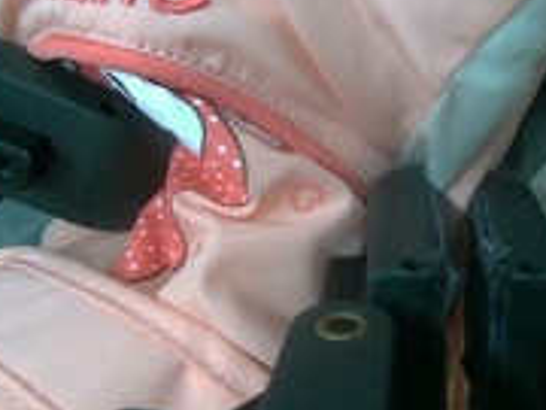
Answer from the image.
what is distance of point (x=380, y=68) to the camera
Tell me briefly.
Point (x=380, y=68) lies at roughly 3.7 in from the camera.
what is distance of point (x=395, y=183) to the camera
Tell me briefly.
Point (x=395, y=183) lies at roughly 3.8 in from the camera.
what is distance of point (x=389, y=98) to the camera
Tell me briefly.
Point (x=389, y=98) lies at roughly 3.8 in from the camera.
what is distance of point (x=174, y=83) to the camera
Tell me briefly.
Point (x=174, y=83) lies at roughly 3.6 in from the camera.
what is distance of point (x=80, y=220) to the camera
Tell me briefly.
Point (x=80, y=220) lies at roughly 3.7 in from the camera.
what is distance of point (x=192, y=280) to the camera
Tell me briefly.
Point (x=192, y=280) lies at roughly 3.8 in from the camera.
